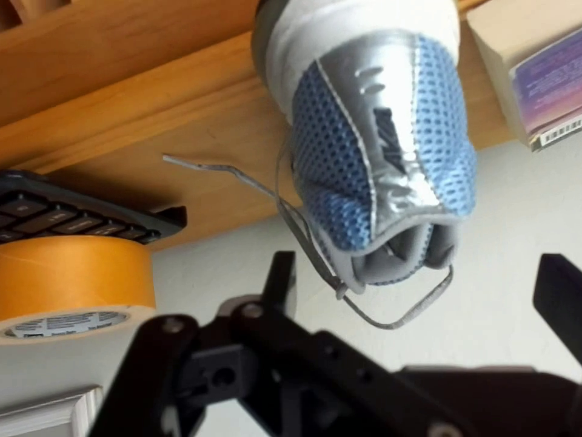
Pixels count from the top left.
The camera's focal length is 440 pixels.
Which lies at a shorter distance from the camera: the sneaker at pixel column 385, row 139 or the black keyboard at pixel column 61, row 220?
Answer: the sneaker
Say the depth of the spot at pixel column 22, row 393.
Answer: about 54.1 cm
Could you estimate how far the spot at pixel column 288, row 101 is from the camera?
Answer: about 17.3 cm
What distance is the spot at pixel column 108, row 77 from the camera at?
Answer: about 26.5 cm
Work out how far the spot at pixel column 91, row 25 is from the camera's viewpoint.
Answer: about 23.8 cm
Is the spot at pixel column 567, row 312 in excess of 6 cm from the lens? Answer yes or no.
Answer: yes
